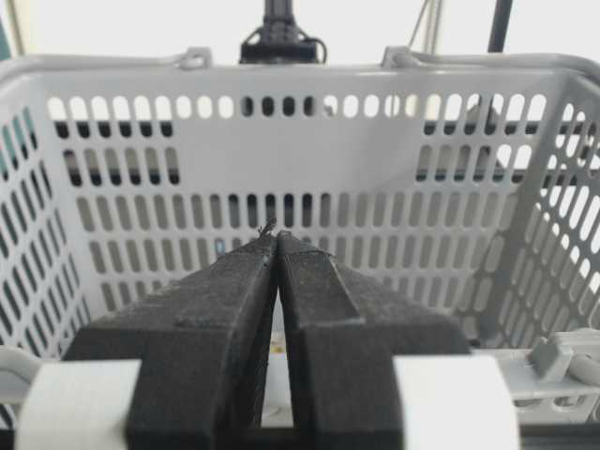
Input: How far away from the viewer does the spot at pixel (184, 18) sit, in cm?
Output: About 104 centimeters.
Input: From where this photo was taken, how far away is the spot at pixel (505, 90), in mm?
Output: Depth: 373 millimeters.
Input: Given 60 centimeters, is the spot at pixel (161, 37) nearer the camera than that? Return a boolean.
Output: False
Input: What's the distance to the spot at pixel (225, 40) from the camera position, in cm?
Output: Looks like 106 centimeters.
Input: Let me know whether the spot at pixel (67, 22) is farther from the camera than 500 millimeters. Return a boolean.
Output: True
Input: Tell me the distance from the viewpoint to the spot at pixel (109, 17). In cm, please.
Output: Roughly 104 centimeters from the viewpoint.
